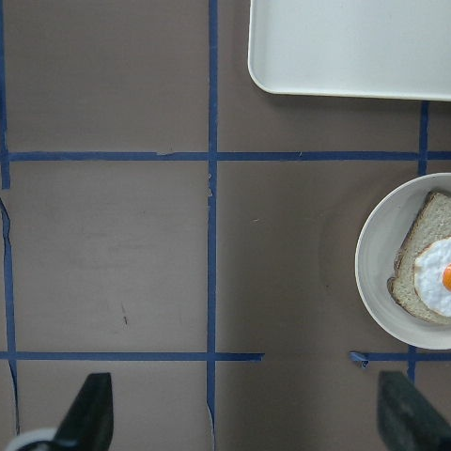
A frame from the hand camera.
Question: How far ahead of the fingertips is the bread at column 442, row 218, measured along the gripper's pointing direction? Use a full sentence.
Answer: The bread at column 442, row 218 lies ahead of the gripper tips, along the gripper axis, by 12.9 in.

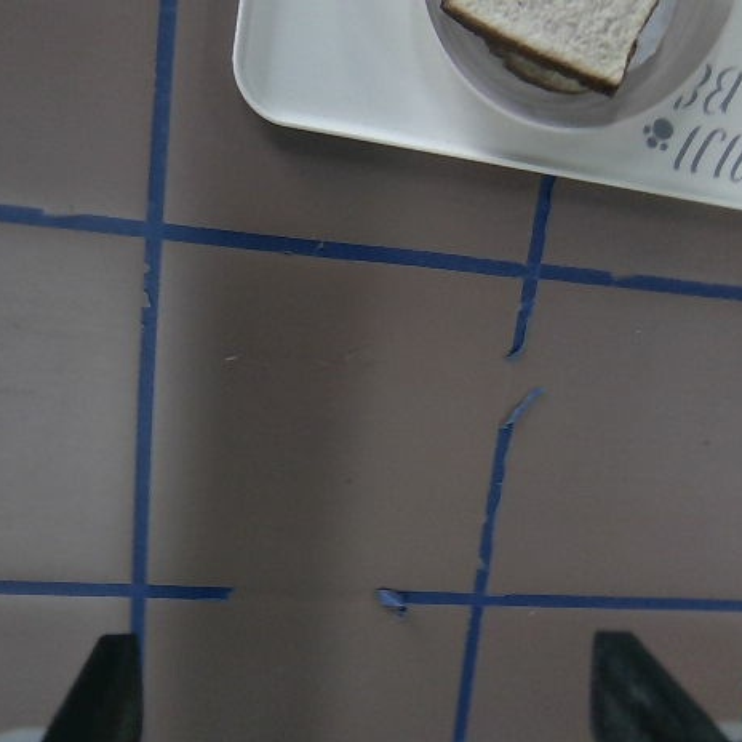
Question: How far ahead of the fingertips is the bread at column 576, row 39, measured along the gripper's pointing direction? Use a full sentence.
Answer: The bread at column 576, row 39 lies ahead of the gripper tips, along the gripper axis, by 9.9 in.

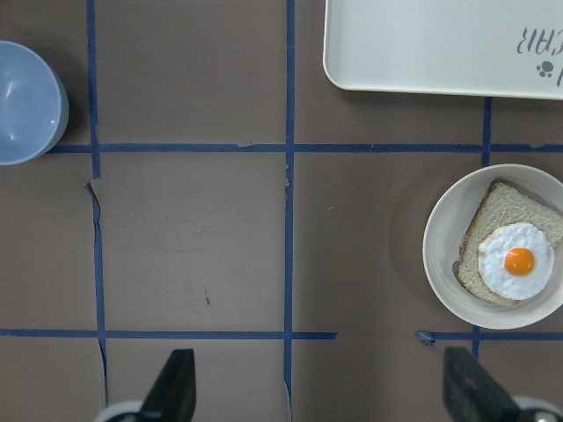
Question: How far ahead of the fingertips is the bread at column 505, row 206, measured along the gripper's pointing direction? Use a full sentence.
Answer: The bread at column 505, row 206 lies ahead of the gripper tips, along the gripper axis, by 13.0 in.

